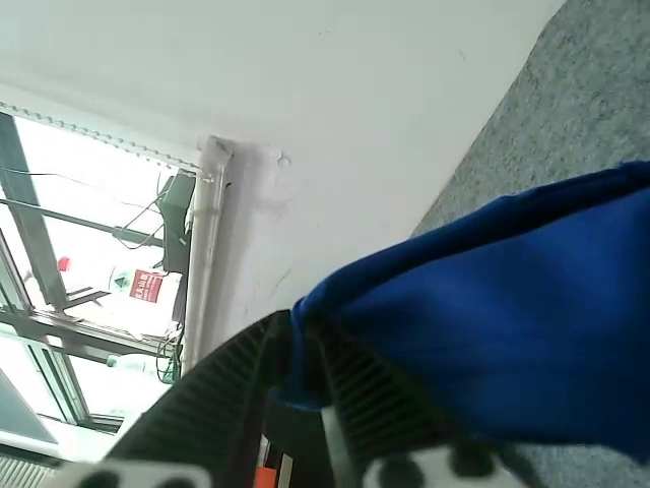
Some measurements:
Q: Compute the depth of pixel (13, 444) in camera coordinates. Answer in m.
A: 2.21 metres.
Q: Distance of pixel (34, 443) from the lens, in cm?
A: 221 centimetres.
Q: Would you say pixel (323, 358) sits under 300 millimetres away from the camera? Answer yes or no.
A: Yes.
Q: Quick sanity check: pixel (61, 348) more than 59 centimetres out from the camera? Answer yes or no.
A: Yes.
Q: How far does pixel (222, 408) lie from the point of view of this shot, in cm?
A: 9 centimetres.
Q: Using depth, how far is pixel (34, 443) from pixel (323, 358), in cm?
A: 269 centimetres.
